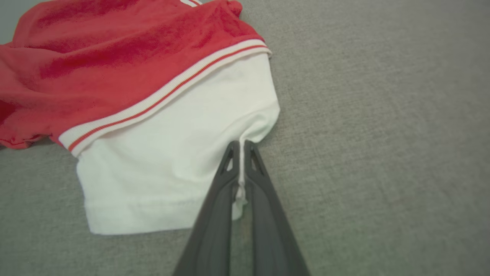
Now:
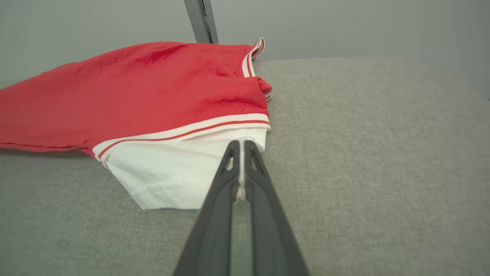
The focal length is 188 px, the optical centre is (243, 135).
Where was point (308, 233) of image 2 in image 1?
[277, 36]
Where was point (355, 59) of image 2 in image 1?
out of view
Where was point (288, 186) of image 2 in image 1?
[256, 19]
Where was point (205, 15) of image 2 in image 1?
out of view
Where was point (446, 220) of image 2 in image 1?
[390, 9]
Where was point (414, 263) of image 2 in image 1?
[367, 32]
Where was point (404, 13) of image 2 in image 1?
out of view
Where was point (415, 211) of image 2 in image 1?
[363, 9]
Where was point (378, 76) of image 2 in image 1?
out of view
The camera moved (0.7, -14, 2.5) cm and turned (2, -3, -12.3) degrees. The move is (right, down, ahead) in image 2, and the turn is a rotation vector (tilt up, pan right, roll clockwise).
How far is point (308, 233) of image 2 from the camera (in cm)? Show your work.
In image 1: (277, 36)
Lens distortion: small
Corrected for the turn = (277, 36) rotated by (-2, 3, 12.3) degrees = (306, 53)
Parallax in y = 53 − 233 = -180 px
Pixels from centre = 53 − 135 = -82 px
Depth = (focal length × move down − pixels from centre × move ahead) ÷ parallax = (188 × (-14) − (-82) × 2.5) ÷ (-180) = (-2632 − (-205)) ÷ (-180) = -2427 ÷ (-180) = 13.5 cm
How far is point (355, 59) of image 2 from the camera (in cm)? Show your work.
In image 1: out of view, so can't triangulate
Estimated depth ≈ 26.7 cm
